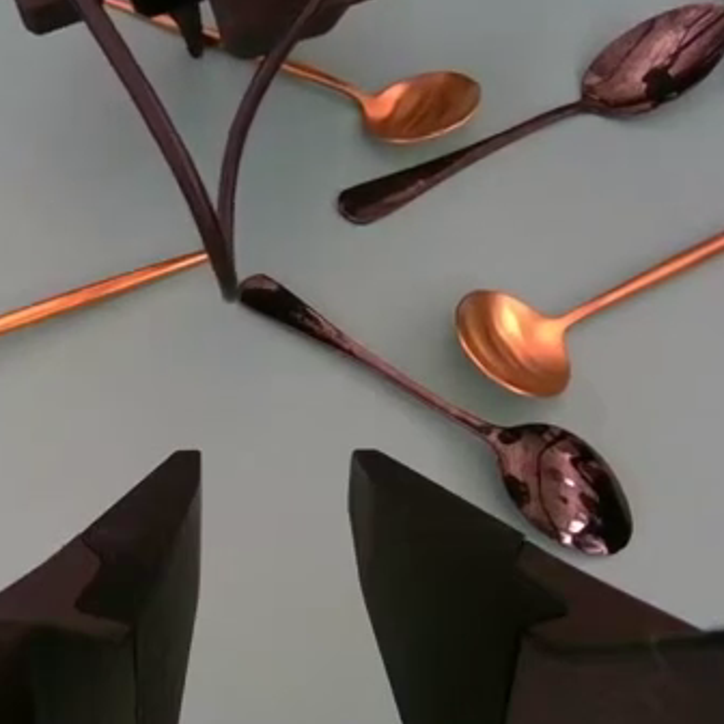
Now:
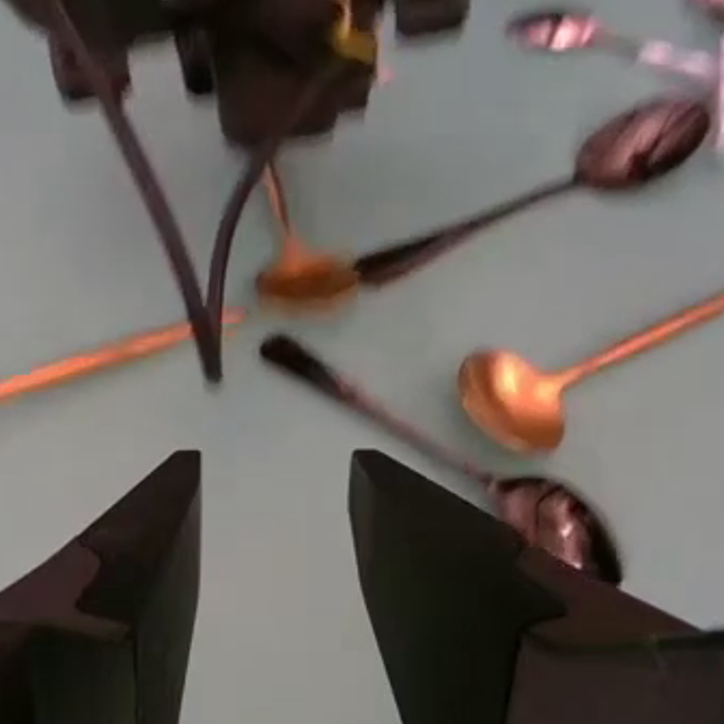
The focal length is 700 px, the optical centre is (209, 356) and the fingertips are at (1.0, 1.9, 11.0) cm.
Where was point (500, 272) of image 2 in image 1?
[500, 204]
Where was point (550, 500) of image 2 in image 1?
[553, 451]
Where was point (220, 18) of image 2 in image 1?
out of view
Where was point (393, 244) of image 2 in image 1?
[380, 174]
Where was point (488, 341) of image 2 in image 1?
[485, 281]
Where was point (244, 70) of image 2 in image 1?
out of view
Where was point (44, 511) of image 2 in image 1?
[3, 473]
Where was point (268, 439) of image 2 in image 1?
[249, 391]
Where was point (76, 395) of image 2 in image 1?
[37, 344]
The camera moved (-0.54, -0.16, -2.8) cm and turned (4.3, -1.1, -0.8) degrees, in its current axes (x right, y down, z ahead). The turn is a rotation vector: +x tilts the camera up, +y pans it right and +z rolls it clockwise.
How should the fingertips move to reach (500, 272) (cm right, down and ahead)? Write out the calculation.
In image 1: (500, 204)
Lens distortion: small
Without the rotation = (500, 204) rotated by (-4.3, 1.1, 0.8) degrees = (514, 261)
Shift in x = 514 - 500 = 14 px
Pixels from centre = 514 - 209 = 305 px
Depth = (focal length * move right - pixels from centre * move ahead) / shift = (700 * (-0.54) - 305 * (-2.8)) / 14 = (-378 - (-854)) / 14 = 476 / 14 = 34.0 cm
Right of the camera ~ 14.3 cm
Down from the camera ~ -4.1 cm
From the fingertips = (right, down, depth) - fingertips = (14.3, -4.1, 34.0) - (1.0, 1.9, 11.0) = (13.3, -6.0, 23.0) cm
Would closing now pinch that exact spot? no
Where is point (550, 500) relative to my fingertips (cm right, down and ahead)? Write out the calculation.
In image 1: (553, 451)
Lens distortion: small
Without the rotation = (553, 451) rotated by (-4.3, 1.1, 0.8) degrees = (573, 511)
Shift in x = 573 - 550 = 23 px
Pixels from centre = 573 - 209 = 364 px
Depth = (focal length * move right - pixels from centre * move ahead) / shift = (700 * (-0.54) - 364 * (-2.8)) / 23 = (-378 - (-1019.2)) / 23 = 641.2 / 23 = 27.9 cm
Right of the camera = (x - centre x) * depth / focal length = (550 - 209) * 27.9 / 700 = 13.6 cm
Down from the camera = (y - centre y) * depth / focal length = (500 - 356) * 27.9 / 700 = 5.7 cm
From the fingertips = (right, down, depth) - fingertips = (13.6, 5.7, 27.9) - (1.0, 1.9, 11.0) = (12.6, 3.8, 16.9) cm
Would closing now pinch that exact spot? no
